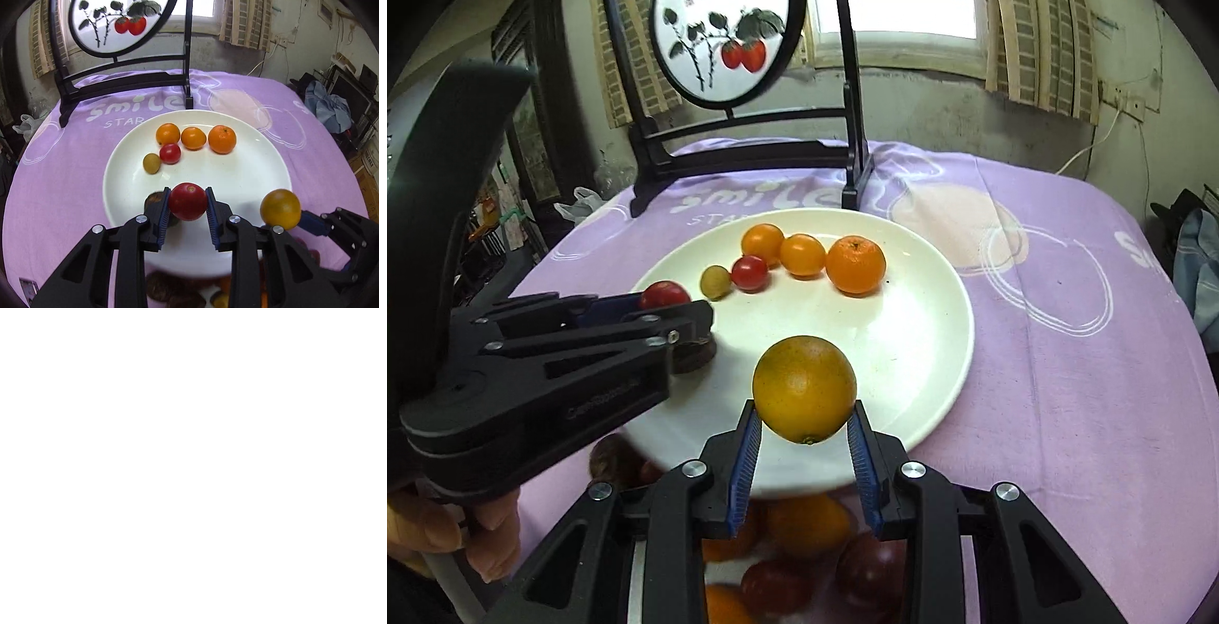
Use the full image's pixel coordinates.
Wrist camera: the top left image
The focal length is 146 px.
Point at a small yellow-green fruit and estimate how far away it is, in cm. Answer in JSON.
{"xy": [151, 163], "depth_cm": 19.0}
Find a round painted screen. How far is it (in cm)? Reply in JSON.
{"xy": [123, 80], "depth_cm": 30.9}
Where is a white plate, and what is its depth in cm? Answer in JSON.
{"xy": [237, 180], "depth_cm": 20.2}
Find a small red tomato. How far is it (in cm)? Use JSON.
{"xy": [170, 153], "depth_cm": 20.1}
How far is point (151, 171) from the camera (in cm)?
19.5
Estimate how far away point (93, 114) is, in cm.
29.3
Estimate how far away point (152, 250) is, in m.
0.06
